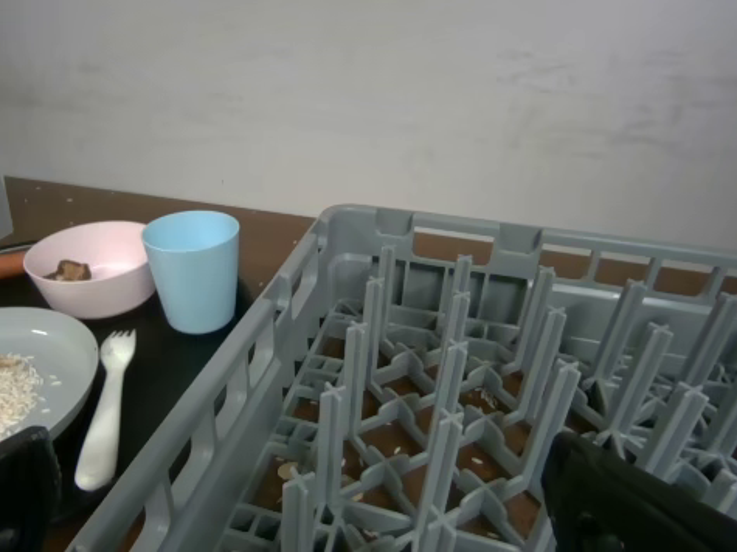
> Considering the light blue cup at pixel [193, 236] and the small white bowl at pixel [103, 244], which is closer to the gripper's fingertip position?
1: the light blue cup
2: the small white bowl
1
> Should the gripper move to the right or to the left in order to pull away from the white fork at pixel [100, 451]?
1: right
2: left
1
> The small white bowl at pixel [103, 244] stays put; to reach it, must the white fork at pixel [100, 451] move farther from the camera or closer to it?
1: farther
2: closer
1
> Relative to where the light blue cup at pixel [193, 236] is in the frame, is the white fork at pixel [100, 451] up or down?
1: up
2: down
2
